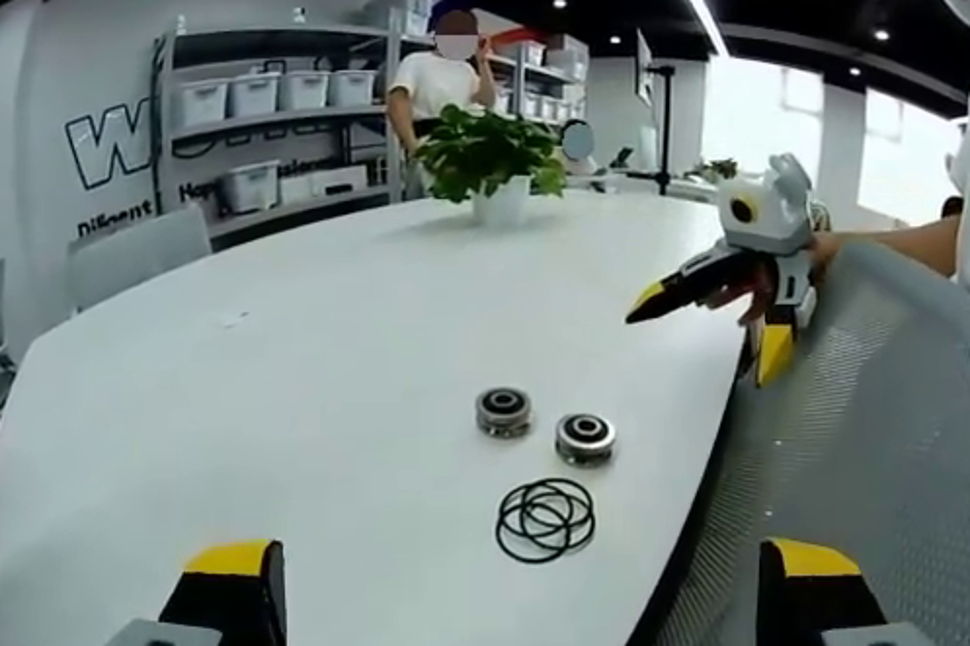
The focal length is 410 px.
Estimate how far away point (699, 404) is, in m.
0.35
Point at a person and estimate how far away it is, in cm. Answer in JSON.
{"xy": [445, 79], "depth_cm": 153.2}
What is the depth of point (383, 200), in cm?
257.8
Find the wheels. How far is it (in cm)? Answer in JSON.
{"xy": [504, 412], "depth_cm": 29.8}
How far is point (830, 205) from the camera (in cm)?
415.8
